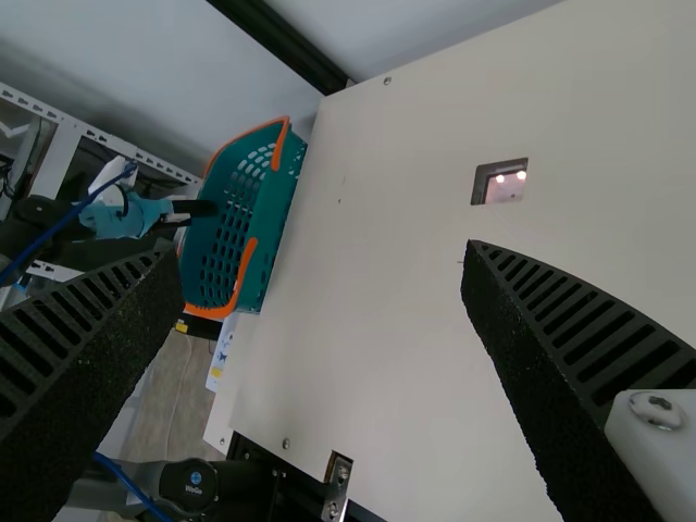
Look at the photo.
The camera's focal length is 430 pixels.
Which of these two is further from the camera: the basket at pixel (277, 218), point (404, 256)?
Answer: basket at pixel (277, 218)
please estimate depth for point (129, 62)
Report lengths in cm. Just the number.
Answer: 95.4
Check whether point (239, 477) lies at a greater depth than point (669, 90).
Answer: yes
